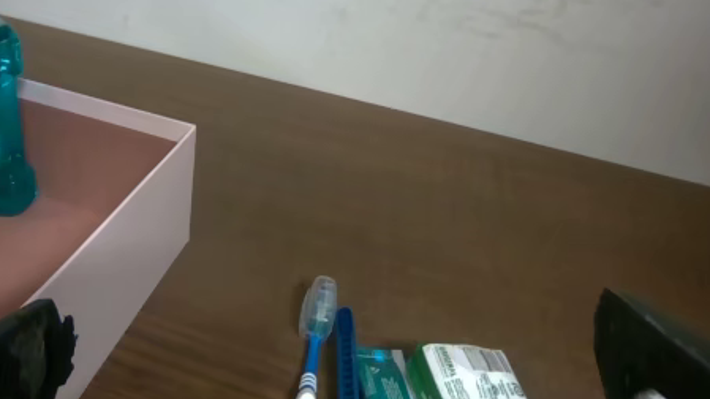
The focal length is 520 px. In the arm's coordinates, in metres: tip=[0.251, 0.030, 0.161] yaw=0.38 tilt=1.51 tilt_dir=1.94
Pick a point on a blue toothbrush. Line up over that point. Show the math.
Blue toothbrush: at (320, 300)
Where the gripper would land: below the picture
Error right in the picture ≈ 0.031 m
Error up in the picture ≈ 0.160 m
Picture right, in the arm's axes = (cos(yaw), sin(yaw)) = (cos(0.38), sin(0.38)) = (0.929, 0.371)
Picture up, in the arm's axes = (-sin(yaw), cos(yaw)) = (-0.371, 0.929)
Move = error right × picture right + error up × picture up = 0.031 × (0.929, 0.371) + 0.160 × (-0.371, 0.929) = (-0.031, 0.160) m
Target = tip + move = (0.251, 0.030) + (-0.031, 0.160) = (0.220, 0.190) m
Distance to move = √((-0.031)² + 0.160²) = 0.163 m
Already lined up (within 0.02 m)? 0.163 ≥ 0.02, so no
